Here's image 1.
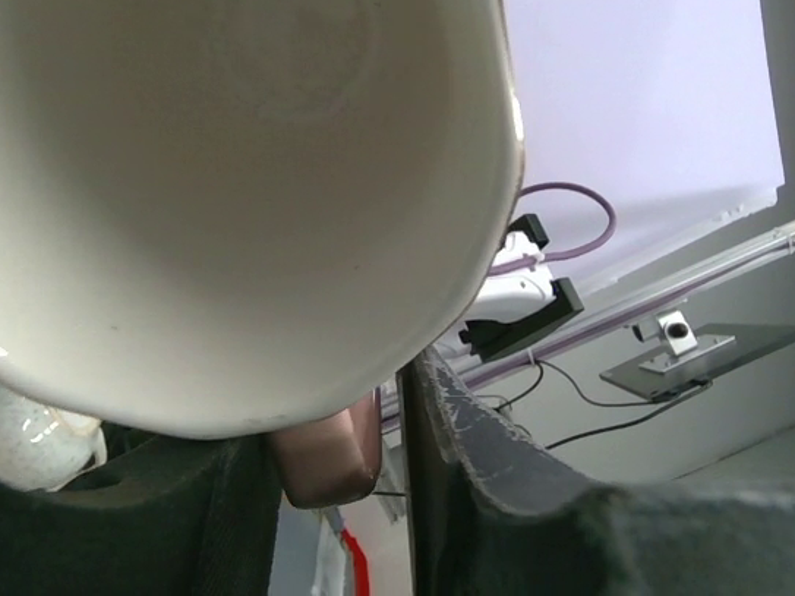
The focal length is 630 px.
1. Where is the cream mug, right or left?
left
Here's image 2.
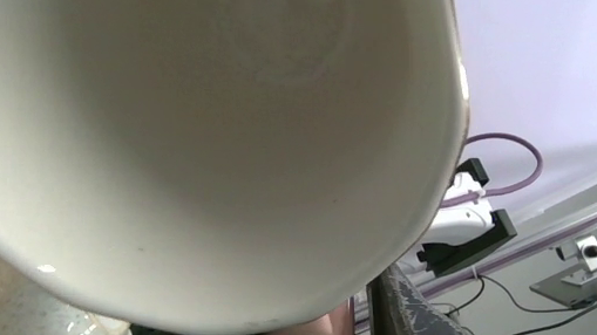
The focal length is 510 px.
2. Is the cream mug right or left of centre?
left
